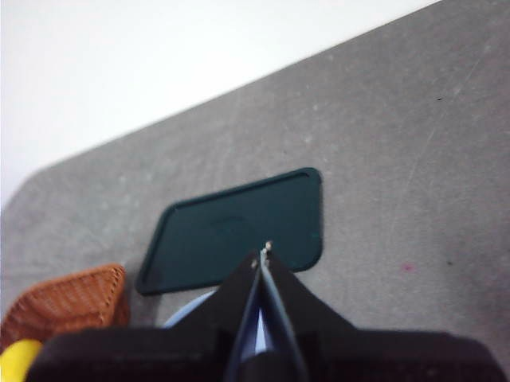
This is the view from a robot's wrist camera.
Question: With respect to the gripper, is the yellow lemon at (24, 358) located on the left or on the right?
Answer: Hmm, left.

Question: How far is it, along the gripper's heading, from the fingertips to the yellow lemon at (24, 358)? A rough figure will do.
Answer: The yellow lemon at (24, 358): 8 in.

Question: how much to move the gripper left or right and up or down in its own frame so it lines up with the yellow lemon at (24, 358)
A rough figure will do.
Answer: It's 11 in to the left and 10 in down.

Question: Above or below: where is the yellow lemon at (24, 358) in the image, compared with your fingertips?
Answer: In the image, the yellow lemon at (24, 358) is below the fingertips.

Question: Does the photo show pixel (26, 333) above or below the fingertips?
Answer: Pixel (26, 333) appears below the fingertips in the photo.

